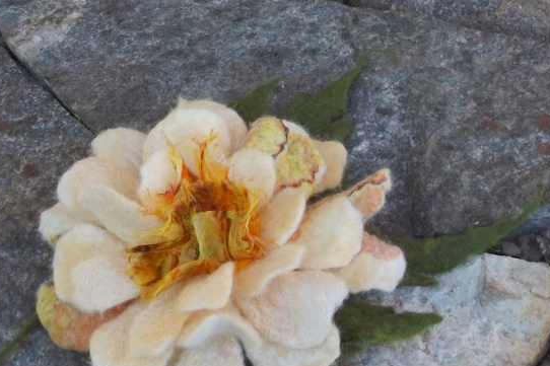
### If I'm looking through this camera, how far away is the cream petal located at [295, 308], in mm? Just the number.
452

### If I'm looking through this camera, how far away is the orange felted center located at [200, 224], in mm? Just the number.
458

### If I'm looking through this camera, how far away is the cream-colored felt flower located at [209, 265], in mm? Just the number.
464

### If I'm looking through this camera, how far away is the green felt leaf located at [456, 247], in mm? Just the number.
509

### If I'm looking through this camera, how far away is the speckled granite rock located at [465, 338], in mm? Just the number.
500

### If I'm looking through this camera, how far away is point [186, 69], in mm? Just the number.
598

